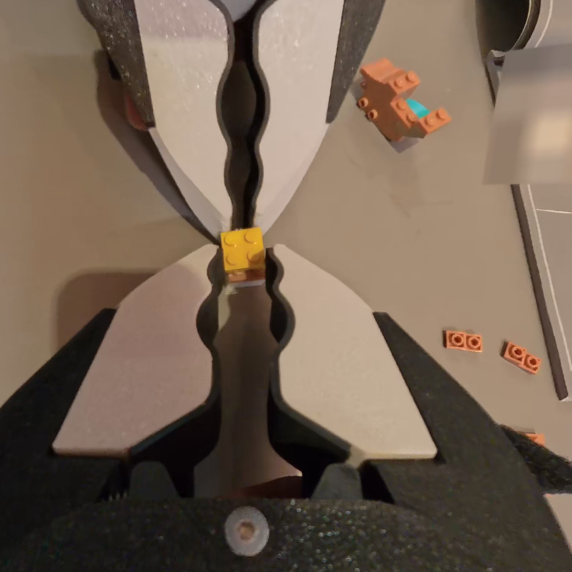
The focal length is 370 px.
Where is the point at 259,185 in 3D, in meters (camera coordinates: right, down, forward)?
(-0.011, -0.038, 0.137)

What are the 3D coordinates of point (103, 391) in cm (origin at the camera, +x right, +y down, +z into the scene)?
(-3.6, 2.1, 7.0)

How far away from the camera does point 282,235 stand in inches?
6.72

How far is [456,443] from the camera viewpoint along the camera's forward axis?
7.0 centimetres

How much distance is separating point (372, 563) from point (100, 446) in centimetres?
4.5

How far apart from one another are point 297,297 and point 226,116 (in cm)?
12.1

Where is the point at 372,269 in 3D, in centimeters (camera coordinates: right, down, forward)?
(3.9, -0.8, 17.9)

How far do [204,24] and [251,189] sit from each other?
2.19 inches

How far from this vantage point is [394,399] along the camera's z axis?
0.251ft

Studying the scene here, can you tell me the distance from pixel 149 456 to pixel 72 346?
3.3cm

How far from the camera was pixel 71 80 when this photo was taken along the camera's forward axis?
0.525 ft

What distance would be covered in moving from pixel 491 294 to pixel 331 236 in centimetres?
8.5

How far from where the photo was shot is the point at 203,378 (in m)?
0.075

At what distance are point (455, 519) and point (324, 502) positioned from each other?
20 millimetres

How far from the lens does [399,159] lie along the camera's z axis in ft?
0.654

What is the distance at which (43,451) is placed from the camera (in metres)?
0.059

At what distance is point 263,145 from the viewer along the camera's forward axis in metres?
0.130

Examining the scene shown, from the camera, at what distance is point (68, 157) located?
0.151 m
